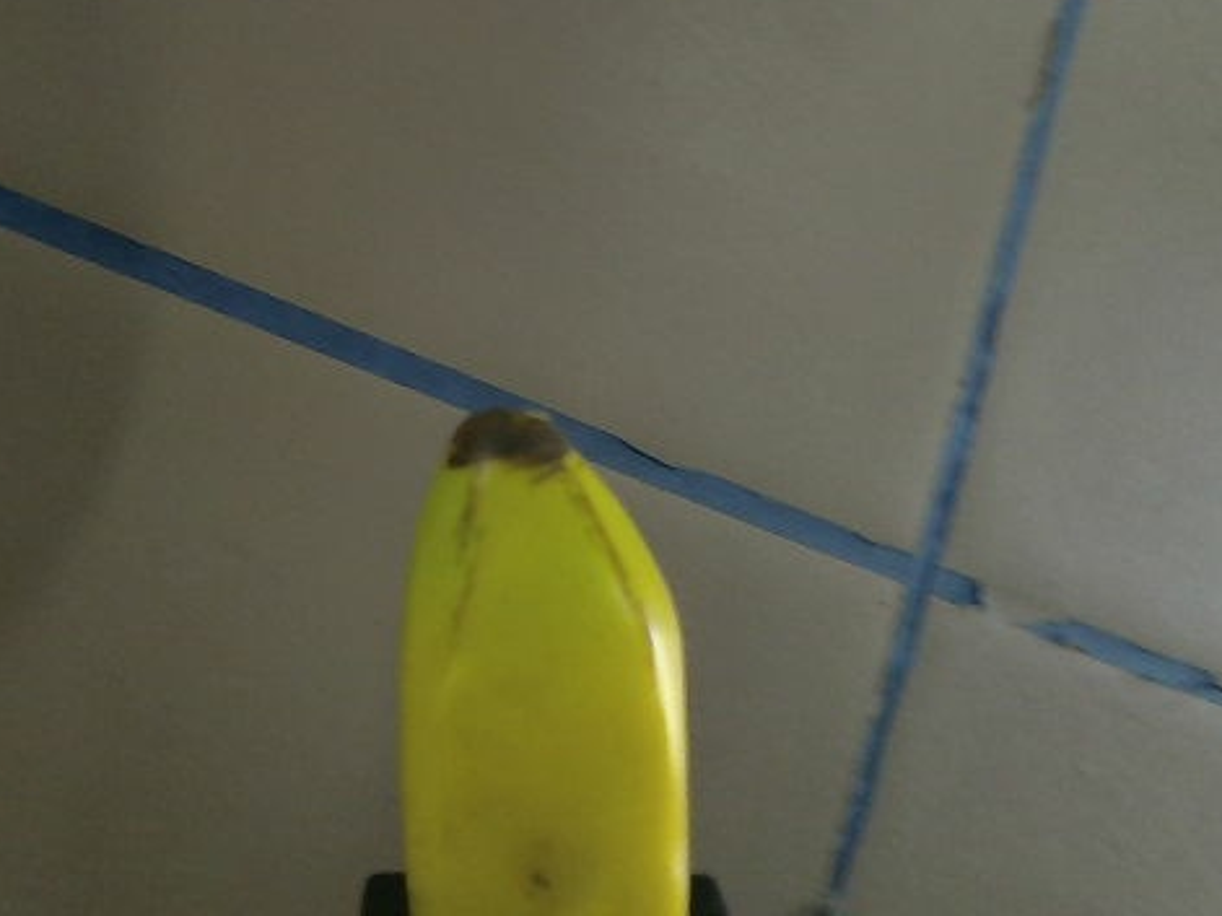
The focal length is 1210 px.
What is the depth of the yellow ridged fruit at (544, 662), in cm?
13.9
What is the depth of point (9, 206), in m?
0.32
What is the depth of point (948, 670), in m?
0.36
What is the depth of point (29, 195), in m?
0.32
